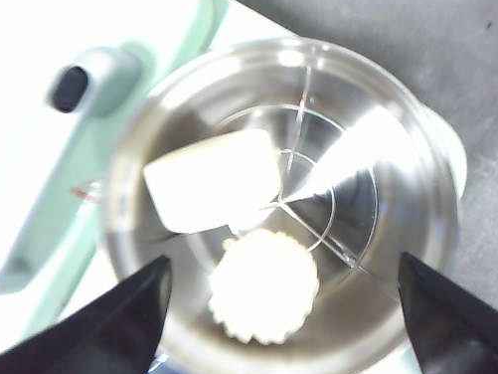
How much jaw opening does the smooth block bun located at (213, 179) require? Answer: about 1.5 inches
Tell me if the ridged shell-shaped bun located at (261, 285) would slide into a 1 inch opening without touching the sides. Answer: no
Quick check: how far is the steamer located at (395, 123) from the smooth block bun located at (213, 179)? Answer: about 3.2 inches
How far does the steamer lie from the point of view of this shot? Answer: about 7.4 inches
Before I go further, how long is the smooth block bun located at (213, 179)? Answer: about 2.5 inches
